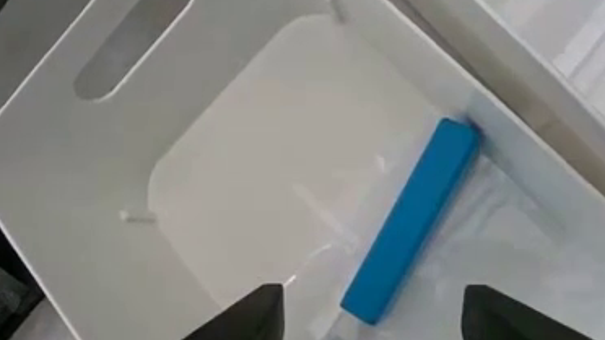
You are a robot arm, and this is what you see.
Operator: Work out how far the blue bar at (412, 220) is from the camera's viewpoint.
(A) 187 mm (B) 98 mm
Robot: A
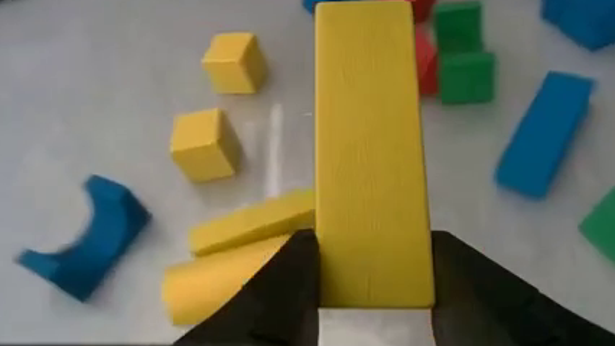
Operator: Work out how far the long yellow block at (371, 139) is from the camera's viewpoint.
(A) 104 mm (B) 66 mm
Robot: A
